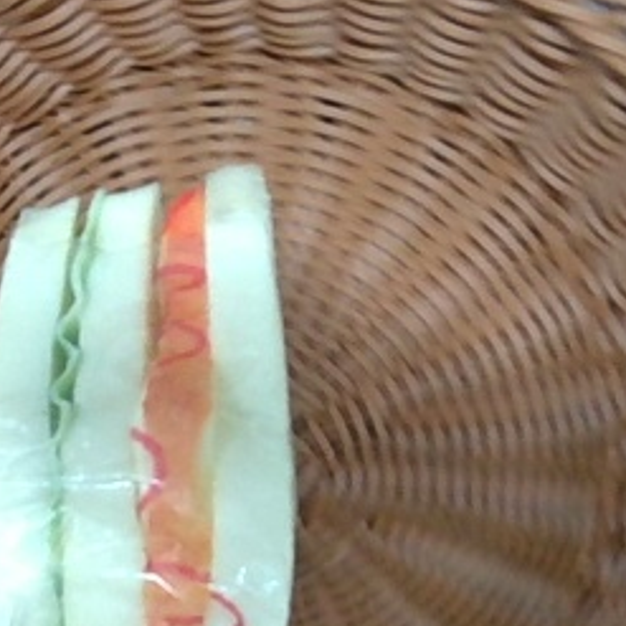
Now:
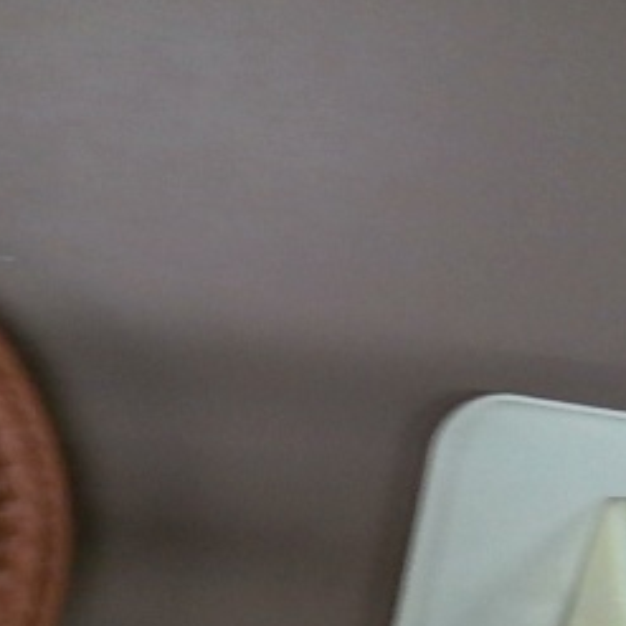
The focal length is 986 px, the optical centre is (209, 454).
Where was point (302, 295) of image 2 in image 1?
out of view
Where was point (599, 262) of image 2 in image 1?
out of view
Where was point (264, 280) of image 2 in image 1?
out of view
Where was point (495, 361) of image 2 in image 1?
out of view
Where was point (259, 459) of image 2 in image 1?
out of view
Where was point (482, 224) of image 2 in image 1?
out of view
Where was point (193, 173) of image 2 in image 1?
out of view
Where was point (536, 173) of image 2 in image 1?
out of view
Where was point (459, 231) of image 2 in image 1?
out of view
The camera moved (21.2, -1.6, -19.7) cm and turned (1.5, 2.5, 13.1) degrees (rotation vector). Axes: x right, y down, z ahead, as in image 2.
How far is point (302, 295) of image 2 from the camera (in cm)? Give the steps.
Same point in image 1: out of view, so can't triangulate
Estimated depth ~ 47.7 cm
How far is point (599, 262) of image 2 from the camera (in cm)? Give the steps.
Same point in image 1: out of view, so can't triangulate
Estimated depth ~ 47.3 cm
